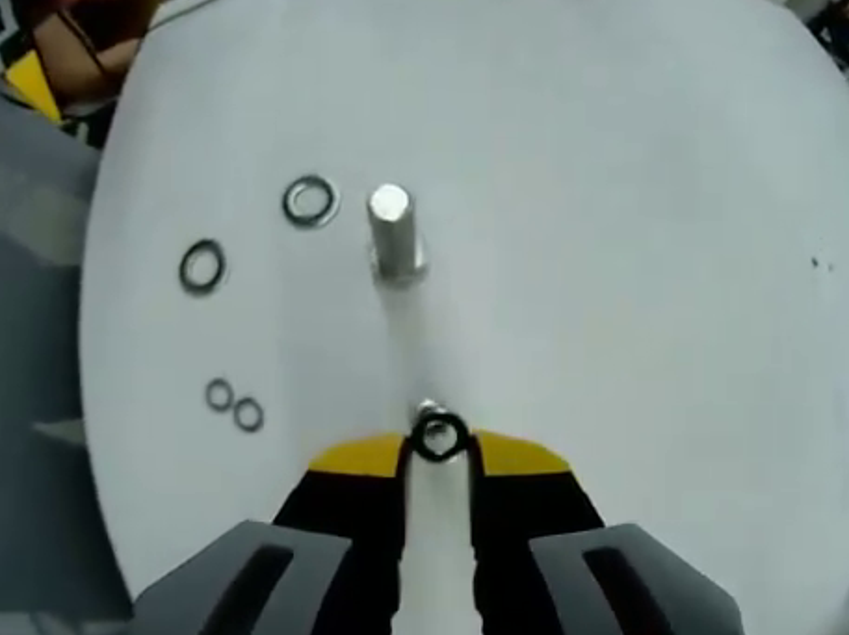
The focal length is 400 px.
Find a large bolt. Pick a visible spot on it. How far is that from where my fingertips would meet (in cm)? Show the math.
Where the fingertips would meet: pixel (438, 443), depth ≈ 12.5 cm
Large bolt: pixel (396, 234), depth ≈ 16.5 cm
Ahead = object depth − fingertip depth = 16.5 − 12.5 = 4.0 cm
Right of the fingertips ≈ -1.7 cm
Down from the fingertips ≈ -7.4 cm
Distance = √(ahead² + right² + down²) = √(4.0² + (-1.7)² + (-7.4)²) = 8.6 cm
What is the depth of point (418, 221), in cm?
22.6
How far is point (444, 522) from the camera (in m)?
0.169
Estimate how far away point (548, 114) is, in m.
0.259
